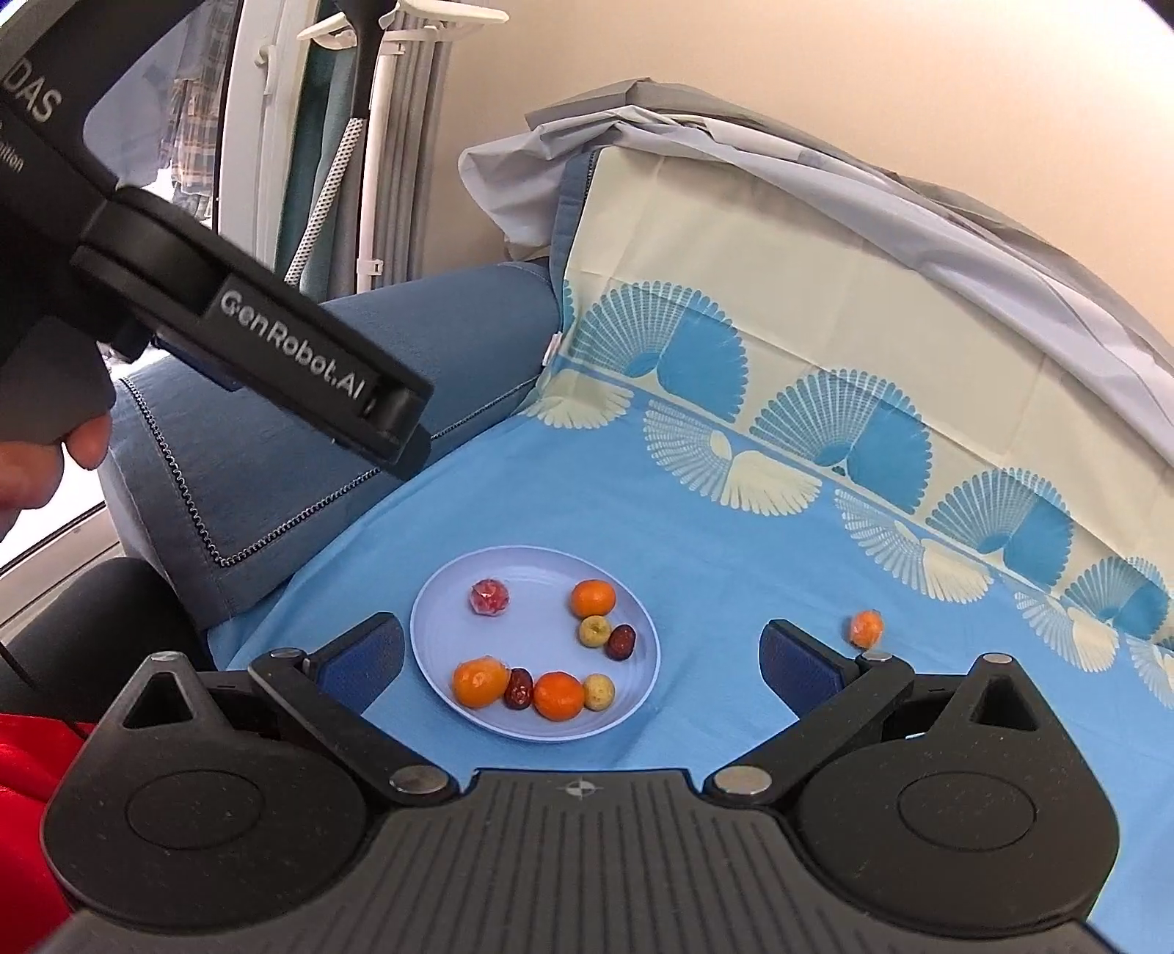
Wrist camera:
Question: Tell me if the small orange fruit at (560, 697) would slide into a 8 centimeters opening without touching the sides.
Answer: yes

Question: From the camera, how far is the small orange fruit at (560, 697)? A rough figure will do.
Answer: roughly 37 centimeters

